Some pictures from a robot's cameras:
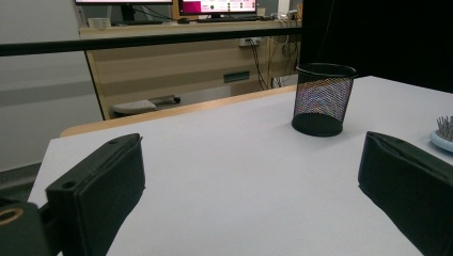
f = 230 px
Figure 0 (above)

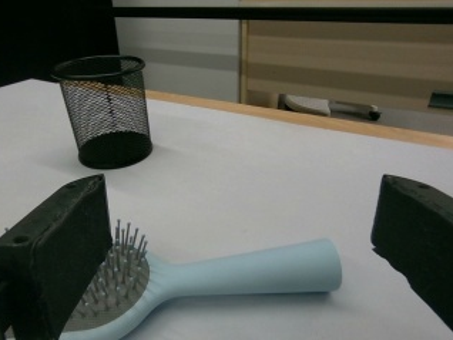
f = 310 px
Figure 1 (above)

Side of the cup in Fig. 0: right.
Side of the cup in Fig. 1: left.
